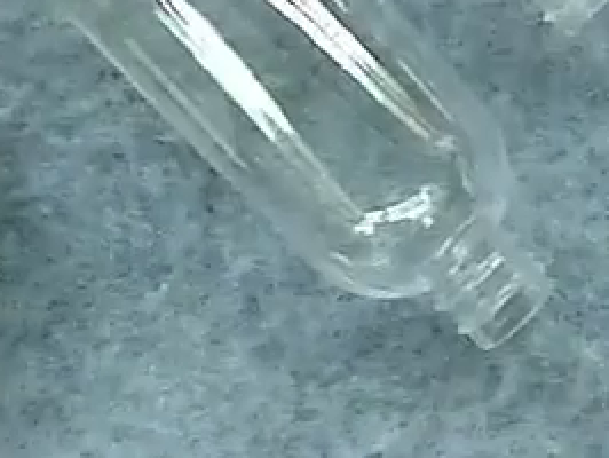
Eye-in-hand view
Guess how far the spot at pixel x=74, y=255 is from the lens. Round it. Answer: Approx. 21 cm
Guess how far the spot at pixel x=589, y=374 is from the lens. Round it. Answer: Approx. 20 cm
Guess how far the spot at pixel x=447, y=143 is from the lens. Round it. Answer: Approx. 20 cm
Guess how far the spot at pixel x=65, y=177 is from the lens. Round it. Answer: Approx. 21 cm
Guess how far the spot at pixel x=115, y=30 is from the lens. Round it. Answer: Approx. 21 cm
